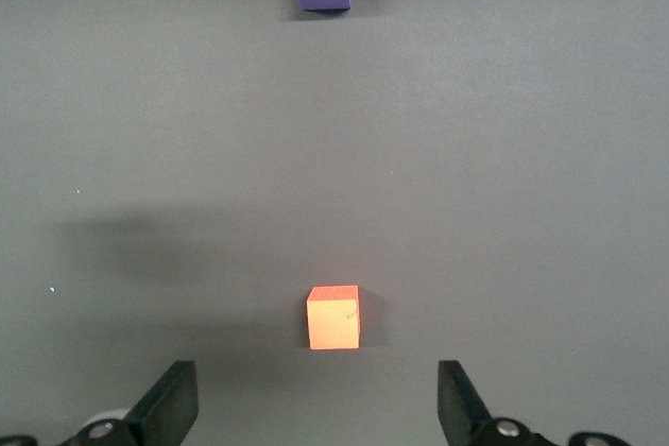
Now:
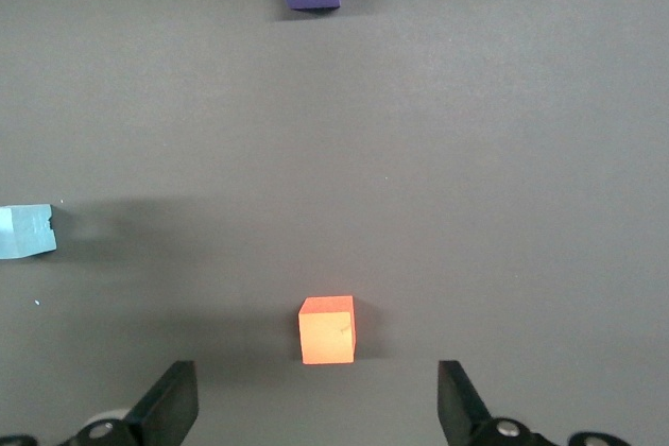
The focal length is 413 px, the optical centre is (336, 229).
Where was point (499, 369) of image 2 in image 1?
[498, 357]
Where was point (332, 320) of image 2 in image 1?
[339, 307]
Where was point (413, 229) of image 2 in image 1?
[417, 222]
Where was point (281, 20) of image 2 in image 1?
[293, 20]
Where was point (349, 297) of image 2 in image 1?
[355, 287]
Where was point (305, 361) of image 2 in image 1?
[312, 346]
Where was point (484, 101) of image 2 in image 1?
[486, 100]
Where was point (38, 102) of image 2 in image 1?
[58, 95]
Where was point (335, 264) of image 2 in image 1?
[341, 255]
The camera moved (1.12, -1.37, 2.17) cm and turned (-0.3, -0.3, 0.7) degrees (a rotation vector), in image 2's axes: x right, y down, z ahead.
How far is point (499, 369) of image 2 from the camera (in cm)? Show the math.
In image 1: (498, 357)
Lens distortion: small
With the camera's turn undone = (498, 357) rotated by (0.3, 0.3, -0.7) degrees = (502, 353)
Disparity in y = 353 - 369 = -16 px
Pixels from centre = 353 - 229 = 124 px
Depth = (focal length * move down - pixels from centre * move ahead) / disparity = (413 * (-1.37) - 124 * 2.17) / (-16) = (-565.81 - 269.08) / (-16) = -834.89 / (-16) = 52.2 cm
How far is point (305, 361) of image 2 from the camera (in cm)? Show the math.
In image 1: (312, 346)
Lens distortion: small
With the camera's turn undone = (312, 346) rotated by (0.3, 0.3, -0.7) degrees = (316, 344)
Disparity in y = 344 - 361 = -17 px
Pixels from centre = 344 - 229 = 115 px
Depth = (focal length * move down - pixels from centre * move ahead) / disparity = (413 * (-1.37) - 115 * 2.17) / (-17) = (-565.81 - 249.55) / (-17) = -815.36 / (-17) = 48.0 cm
